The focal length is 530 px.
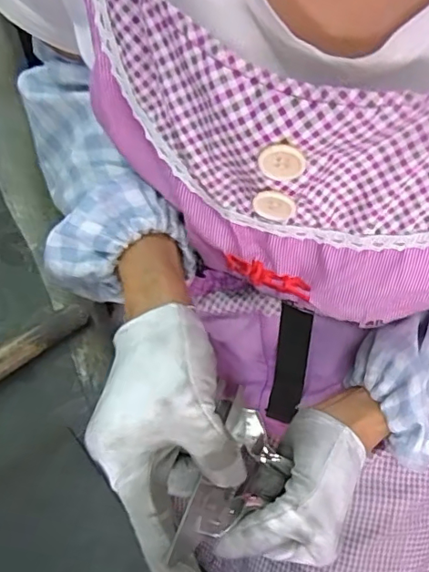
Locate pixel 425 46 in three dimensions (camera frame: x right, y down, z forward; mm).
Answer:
(83, -90, 209)

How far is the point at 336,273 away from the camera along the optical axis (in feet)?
0.919

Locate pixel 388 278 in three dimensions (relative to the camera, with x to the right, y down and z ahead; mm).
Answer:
(93, -3, 275)

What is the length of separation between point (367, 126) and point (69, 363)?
335 mm

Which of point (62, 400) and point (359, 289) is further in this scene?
point (62, 400)

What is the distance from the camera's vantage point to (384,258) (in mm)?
264

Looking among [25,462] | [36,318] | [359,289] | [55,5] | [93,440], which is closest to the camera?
[93,440]

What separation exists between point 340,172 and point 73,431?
301 mm

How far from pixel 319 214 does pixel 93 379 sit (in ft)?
0.899

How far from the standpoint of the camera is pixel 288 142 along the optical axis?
0.716 feet

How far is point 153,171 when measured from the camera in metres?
0.327

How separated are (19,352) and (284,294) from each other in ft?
0.775

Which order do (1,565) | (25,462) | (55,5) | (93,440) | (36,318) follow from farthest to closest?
(36,318), (25,462), (1,565), (55,5), (93,440)

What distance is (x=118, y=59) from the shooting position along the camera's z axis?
26.8 cm

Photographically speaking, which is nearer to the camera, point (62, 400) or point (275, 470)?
point (275, 470)

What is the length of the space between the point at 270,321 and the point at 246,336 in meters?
0.030

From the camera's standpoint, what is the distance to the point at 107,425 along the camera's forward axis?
25.4cm

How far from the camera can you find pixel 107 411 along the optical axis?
0.260 m

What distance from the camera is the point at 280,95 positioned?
0.213m

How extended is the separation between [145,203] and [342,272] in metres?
0.125

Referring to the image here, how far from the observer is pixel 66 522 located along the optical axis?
38.6cm

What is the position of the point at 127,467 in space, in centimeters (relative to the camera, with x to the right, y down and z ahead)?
(-4.0, 8.6, 24.8)

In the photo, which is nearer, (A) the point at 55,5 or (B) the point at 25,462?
(A) the point at 55,5
